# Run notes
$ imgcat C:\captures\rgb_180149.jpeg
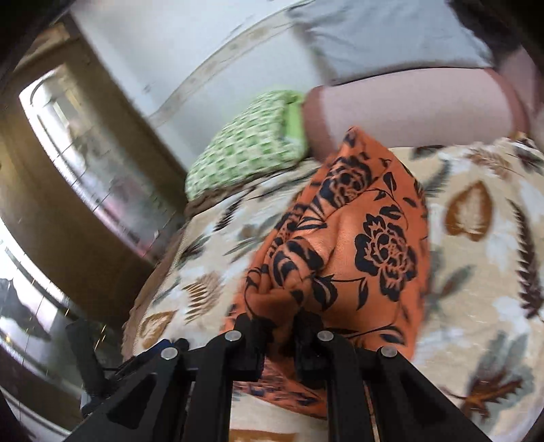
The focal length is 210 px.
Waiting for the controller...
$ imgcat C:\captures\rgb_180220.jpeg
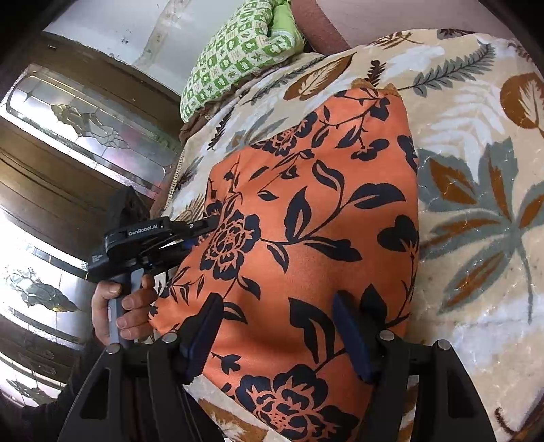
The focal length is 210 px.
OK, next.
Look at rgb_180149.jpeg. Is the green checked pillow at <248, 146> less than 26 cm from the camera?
nope
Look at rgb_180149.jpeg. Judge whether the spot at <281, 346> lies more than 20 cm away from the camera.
nope
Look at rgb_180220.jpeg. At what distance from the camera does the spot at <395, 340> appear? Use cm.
6.8
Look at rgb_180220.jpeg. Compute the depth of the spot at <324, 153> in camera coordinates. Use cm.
15.2
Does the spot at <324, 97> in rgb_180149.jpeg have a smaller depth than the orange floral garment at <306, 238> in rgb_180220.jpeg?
nope
